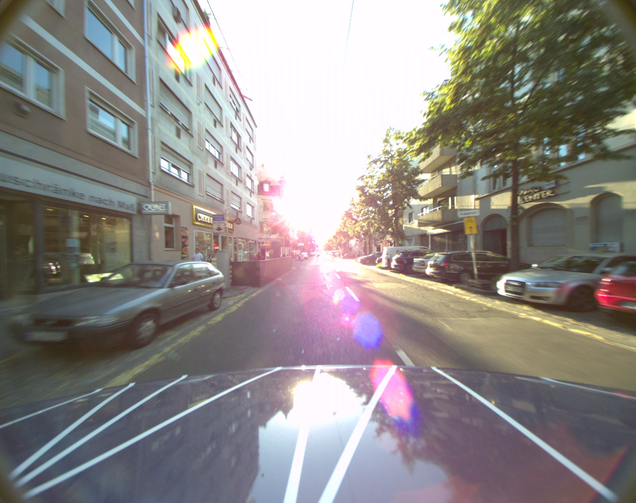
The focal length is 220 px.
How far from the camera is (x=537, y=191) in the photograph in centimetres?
1229

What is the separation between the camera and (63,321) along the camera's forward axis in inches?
125

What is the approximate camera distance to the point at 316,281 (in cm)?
1274

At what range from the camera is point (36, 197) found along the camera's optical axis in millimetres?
5417

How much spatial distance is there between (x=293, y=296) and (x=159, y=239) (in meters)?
6.53

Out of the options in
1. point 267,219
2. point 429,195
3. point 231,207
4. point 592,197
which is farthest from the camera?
point 267,219

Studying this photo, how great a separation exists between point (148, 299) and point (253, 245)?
21.8m

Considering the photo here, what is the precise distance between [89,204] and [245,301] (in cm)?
545

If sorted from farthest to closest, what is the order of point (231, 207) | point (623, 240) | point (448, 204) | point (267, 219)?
point (267, 219), point (448, 204), point (231, 207), point (623, 240)

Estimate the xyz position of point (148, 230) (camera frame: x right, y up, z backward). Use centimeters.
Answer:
(-691, 96, -906)

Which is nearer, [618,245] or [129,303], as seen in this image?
[129,303]

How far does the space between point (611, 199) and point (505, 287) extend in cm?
825

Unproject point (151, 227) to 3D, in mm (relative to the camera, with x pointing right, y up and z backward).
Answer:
(-7052, 1110, -9409)

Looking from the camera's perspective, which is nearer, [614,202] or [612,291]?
[612,291]

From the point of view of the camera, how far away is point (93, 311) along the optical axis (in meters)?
3.48

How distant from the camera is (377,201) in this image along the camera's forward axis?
758 inches

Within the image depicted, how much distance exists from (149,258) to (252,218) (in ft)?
50.0

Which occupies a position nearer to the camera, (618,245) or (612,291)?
(612,291)

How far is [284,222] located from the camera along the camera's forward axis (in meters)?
23.4

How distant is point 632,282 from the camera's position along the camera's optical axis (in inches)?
159

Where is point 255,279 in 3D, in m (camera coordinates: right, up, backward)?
(-2.92, -1.18, -10.25)

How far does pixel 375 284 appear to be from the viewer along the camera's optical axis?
11531mm

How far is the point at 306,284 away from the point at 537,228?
1361 centimetres
